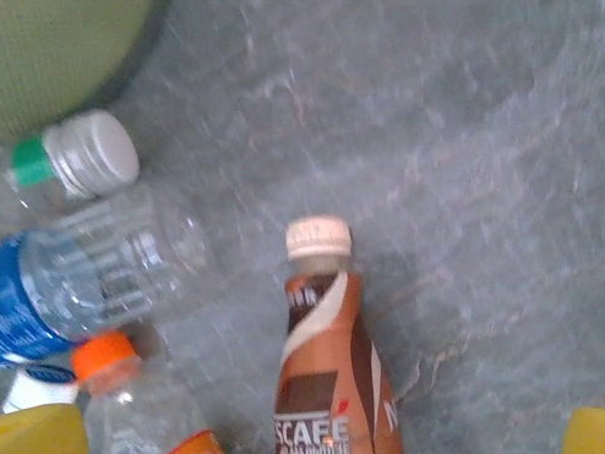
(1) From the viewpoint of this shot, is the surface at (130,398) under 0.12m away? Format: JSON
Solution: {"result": false}
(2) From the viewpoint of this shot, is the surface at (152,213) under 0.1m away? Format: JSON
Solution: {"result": false}
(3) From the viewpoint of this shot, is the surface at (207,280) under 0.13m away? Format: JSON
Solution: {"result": false}
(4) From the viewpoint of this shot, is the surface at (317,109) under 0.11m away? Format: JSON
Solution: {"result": false}
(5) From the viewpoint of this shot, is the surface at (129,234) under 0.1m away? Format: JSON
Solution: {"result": false}
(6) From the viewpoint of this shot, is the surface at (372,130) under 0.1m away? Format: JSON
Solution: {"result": false}
